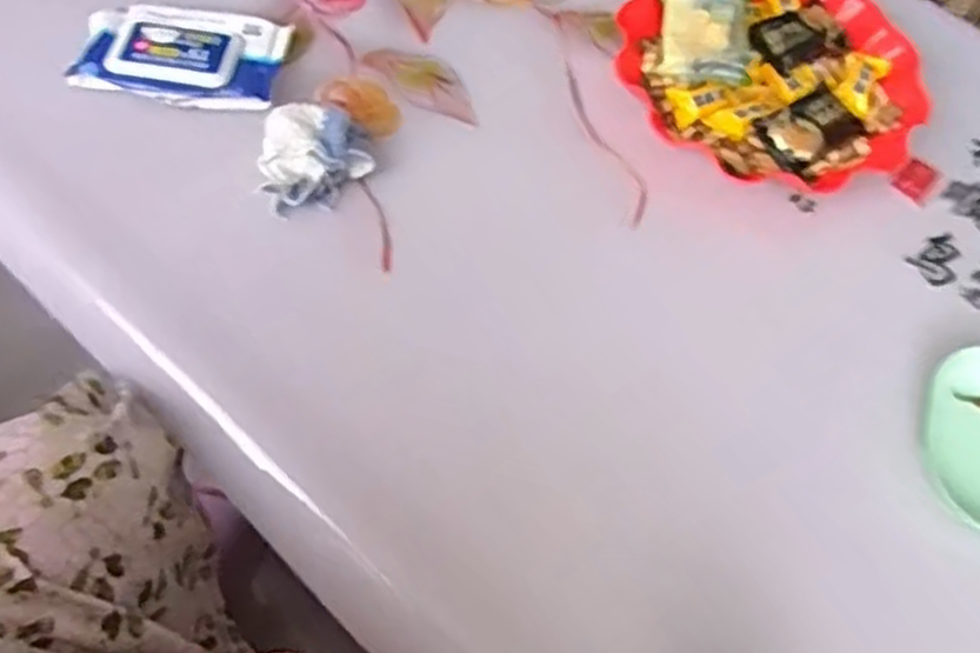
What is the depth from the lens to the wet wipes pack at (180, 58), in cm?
69.3
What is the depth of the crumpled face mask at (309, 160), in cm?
63.6
